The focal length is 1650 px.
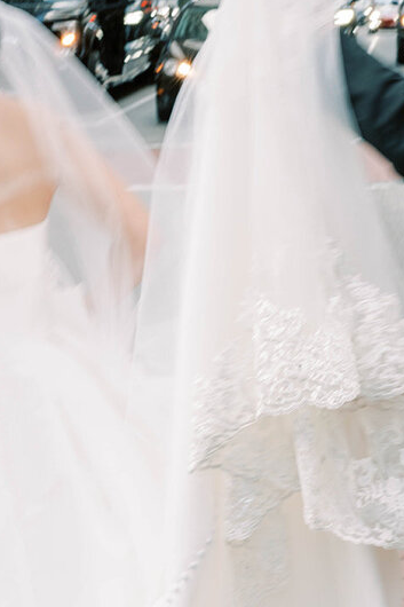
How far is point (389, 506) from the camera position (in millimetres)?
2767

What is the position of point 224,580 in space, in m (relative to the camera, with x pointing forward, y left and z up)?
(2.82, -0.04, -0.47)

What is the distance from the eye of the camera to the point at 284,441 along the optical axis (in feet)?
9.17

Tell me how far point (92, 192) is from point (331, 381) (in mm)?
988

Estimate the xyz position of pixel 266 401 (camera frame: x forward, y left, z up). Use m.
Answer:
(2.69, -0.10, -0.16)

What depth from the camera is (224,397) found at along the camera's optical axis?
8.94 ft

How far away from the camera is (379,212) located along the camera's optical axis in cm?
286

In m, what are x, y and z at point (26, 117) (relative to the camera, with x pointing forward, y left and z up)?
(3.42, 0.36, 0.39)

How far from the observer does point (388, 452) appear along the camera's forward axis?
2.79 meters

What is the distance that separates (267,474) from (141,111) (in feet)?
65.8

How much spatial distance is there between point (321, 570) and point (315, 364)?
44cm

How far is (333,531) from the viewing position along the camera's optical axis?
2.77 m

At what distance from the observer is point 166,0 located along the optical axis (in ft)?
126

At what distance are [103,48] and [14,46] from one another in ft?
65.9

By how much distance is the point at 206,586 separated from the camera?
9.22 feet

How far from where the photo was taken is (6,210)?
3.33 m

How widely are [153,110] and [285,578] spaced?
2020cm

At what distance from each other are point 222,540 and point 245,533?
7 cm
